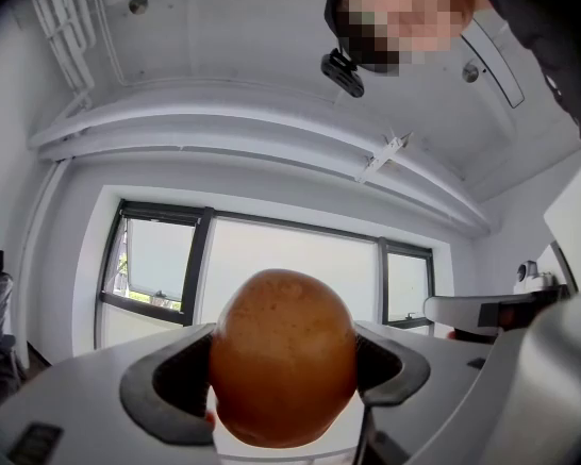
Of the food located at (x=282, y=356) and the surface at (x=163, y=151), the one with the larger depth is the surface at (x=163, y=151).
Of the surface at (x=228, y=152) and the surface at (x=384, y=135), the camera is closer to the surface at (x=384, y=135).
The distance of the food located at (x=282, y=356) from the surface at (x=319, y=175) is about one hundred twenty centimetres.
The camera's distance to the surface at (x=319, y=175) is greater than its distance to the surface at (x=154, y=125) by forty-six centimetres.
